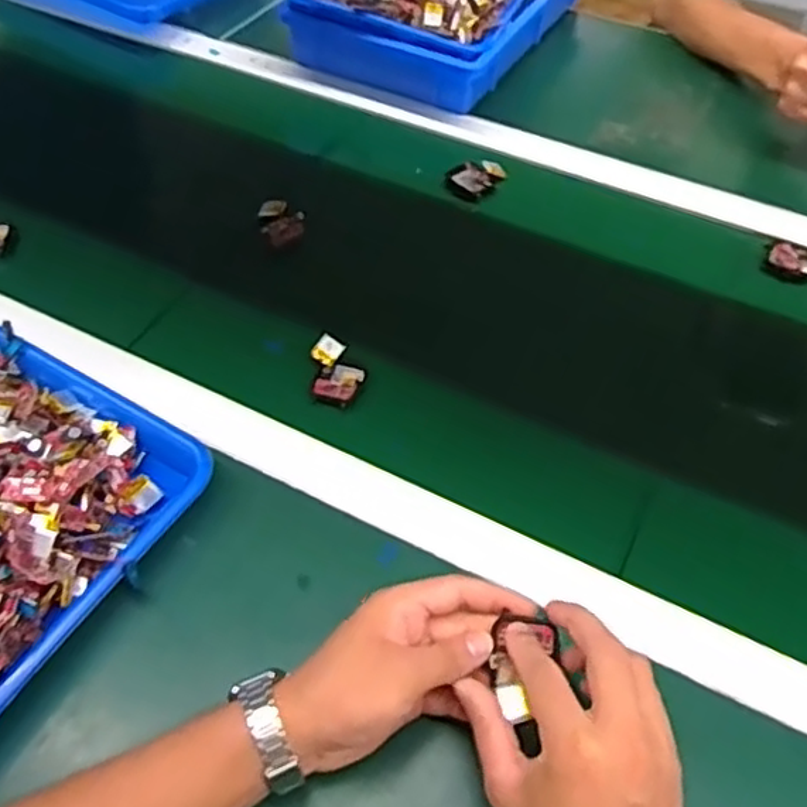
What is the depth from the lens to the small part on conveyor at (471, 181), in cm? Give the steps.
Edge pixels: (444, 178), (505, 178)
Physical size parallel to the image plane ≈ 6.0 cm
Size in pixels = 505 − 444 = 61 px
Focal length ≈ 810 px
Distance = focal length × physical size / size in pixels = 810 × 6.0 / 61 = 79.7 cm
